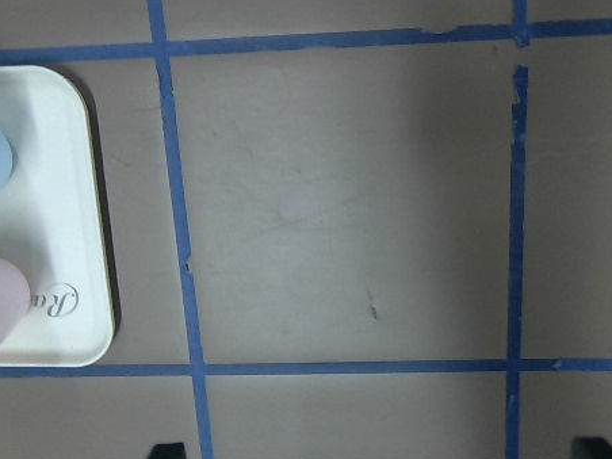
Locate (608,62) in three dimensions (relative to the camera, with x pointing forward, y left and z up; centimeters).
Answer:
(40.5, -19.8, 10.9)

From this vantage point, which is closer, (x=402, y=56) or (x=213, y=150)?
(x=402, y=56)

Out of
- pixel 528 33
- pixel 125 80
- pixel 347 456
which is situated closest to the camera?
pixel 528 33

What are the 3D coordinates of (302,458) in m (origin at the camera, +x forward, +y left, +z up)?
(0.505, 0.003, -0.184)

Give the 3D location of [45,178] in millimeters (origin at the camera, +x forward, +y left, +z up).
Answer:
(461, 189, 37)

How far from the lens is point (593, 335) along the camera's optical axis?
0.46 meters

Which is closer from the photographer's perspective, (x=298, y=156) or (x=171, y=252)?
(x=298, y=156)

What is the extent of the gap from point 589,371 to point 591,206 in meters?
0.13

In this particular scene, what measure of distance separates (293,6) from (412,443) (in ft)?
1.11

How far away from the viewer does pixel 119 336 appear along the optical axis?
492 mm

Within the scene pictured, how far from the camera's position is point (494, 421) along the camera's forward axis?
1.578 ft

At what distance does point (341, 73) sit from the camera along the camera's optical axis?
0.42 metres

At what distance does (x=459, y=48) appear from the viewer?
41.2cm

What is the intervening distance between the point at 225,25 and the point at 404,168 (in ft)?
0.51

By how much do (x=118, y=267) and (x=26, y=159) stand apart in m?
0.10

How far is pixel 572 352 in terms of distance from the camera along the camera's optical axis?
46.0 cm

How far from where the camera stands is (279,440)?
1.651 ft

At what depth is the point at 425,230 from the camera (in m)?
0.45

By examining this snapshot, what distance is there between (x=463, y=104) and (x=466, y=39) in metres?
0.04

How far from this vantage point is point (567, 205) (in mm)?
432

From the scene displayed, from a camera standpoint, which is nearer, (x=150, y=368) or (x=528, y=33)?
(x=528, y=33)

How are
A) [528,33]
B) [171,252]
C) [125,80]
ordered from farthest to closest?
[171,252], [125,80], [528,33]

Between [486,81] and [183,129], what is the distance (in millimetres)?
211
